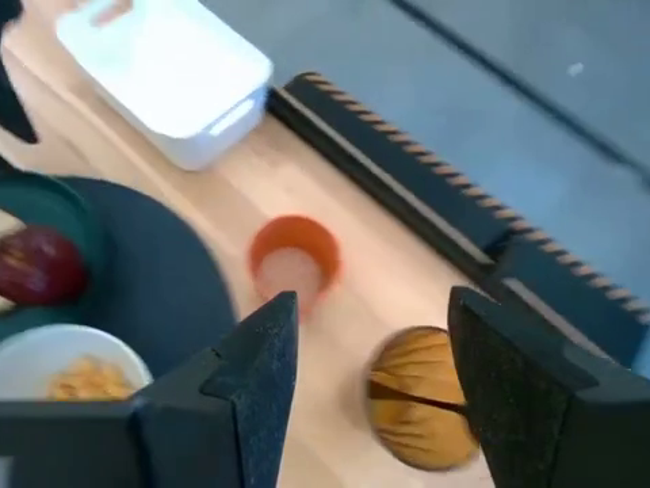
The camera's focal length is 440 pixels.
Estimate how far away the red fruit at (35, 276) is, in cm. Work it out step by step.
Real span ≈ 6.7 cm
Opposite edges: (35, 225), (35, 304)
Apparent span = 304 − 225 = 79 px
Distance = focal length × real span / apparent span = 440 × 6.7 / 79 = 37.3 cm
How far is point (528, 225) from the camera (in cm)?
147.4
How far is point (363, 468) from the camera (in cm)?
40.6
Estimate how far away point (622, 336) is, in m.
1.345
